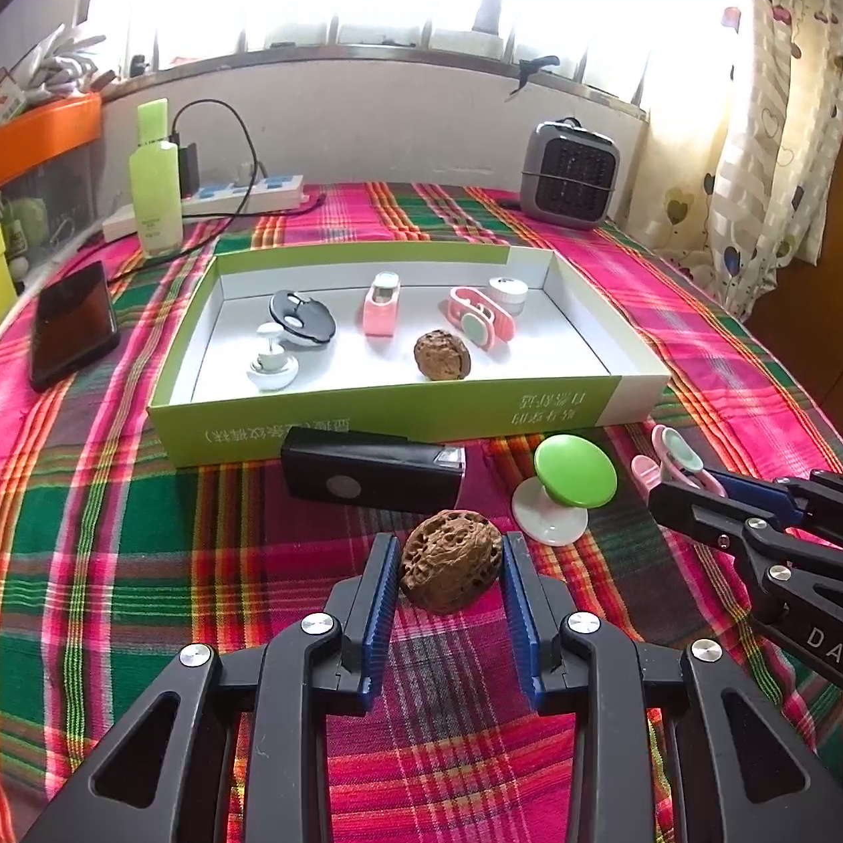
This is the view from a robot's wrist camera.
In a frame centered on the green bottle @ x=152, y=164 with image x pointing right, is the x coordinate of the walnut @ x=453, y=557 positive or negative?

positive

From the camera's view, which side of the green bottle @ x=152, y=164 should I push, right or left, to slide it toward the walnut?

left

